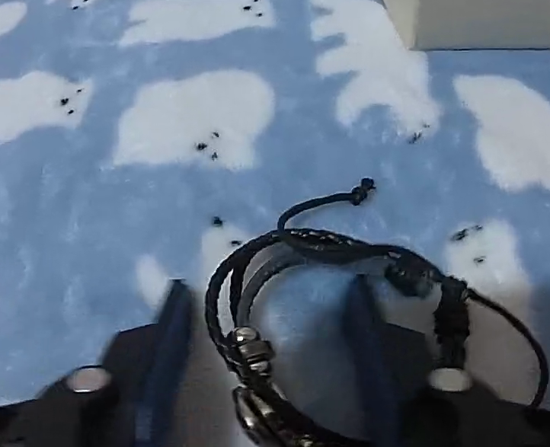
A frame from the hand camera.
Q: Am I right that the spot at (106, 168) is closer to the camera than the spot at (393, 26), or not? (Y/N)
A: Y
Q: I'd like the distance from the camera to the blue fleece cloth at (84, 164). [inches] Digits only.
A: 6.0
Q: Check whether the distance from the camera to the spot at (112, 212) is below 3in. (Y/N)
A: N
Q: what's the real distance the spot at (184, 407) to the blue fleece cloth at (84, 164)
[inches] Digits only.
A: 3.6
